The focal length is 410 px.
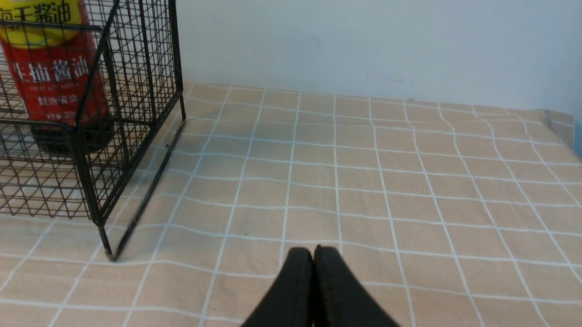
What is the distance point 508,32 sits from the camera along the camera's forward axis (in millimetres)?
539

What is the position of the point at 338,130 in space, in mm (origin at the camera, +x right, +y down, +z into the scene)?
(49, -51, 516)

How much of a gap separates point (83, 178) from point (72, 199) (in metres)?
0.101

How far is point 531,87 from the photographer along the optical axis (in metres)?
0.580

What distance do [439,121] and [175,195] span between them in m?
0.356

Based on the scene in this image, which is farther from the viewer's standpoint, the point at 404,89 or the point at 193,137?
the point at 404,89

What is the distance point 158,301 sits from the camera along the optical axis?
0.295m

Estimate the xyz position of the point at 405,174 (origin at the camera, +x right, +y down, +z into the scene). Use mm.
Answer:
(115, 3, 448)

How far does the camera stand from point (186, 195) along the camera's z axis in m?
0.394

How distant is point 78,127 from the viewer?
0.882 feet

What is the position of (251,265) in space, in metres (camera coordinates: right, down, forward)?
(-0.038, 0.076, 0.329)

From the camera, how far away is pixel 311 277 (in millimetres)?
96

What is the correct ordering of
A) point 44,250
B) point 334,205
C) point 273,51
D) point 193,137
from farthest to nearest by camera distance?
point 273,51 > point 193,137 > point 334,205 > point 44,250

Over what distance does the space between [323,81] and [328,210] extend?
10.35 inches

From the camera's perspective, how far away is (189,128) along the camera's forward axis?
0.494 meters

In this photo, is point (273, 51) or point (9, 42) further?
point (273, 51)

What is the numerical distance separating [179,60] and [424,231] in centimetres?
31.4

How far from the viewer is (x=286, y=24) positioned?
0.548 metres

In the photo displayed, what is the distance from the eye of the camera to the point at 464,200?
415 millimetres

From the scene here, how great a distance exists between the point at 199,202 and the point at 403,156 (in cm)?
23.6

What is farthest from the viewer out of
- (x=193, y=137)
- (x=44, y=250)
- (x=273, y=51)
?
(x=273, y=51)

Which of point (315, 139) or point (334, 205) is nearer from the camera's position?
point (334, 205)

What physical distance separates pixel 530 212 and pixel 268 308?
400 millimetres
